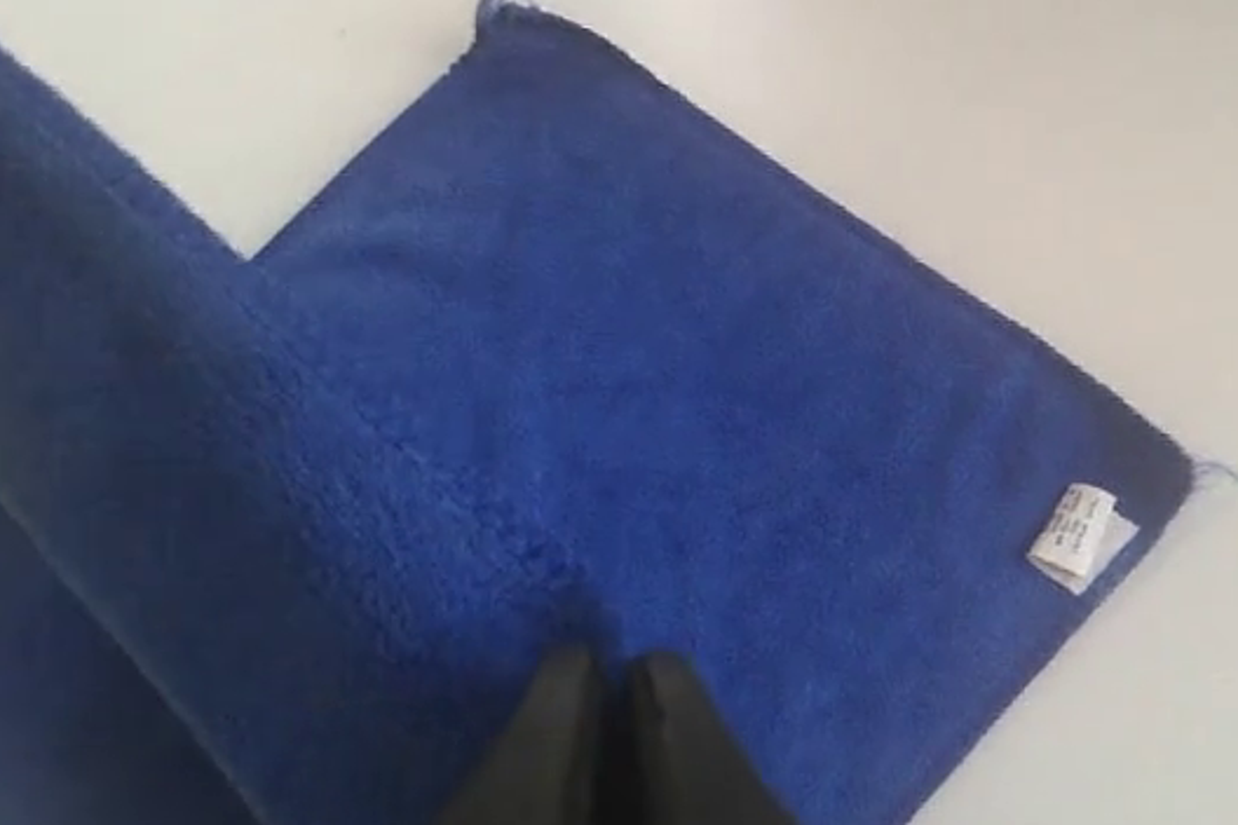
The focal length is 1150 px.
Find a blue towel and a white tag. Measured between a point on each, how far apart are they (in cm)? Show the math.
Blue towel: pixel (568, 376), depth: about 35.9 cm
White tag: pixel (1084, 535), depth: about 32.2 cm
Offset across the image: about 15.1 cm
Depth offset = 35.9 - 32.2 = 3.7 cm
Distance = sqrt(offset across the image^2 + depth offset^2) = sqrt(15.1^2 + 3.7^2) = 15.5 cm
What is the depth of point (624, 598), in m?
0.33
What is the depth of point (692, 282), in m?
0.36
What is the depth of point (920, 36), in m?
0.40
